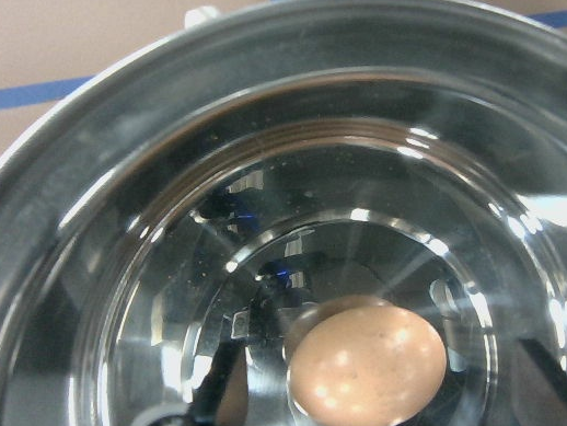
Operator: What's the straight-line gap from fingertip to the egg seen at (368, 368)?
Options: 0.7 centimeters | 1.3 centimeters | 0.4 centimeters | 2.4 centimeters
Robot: 2.4 centimeters
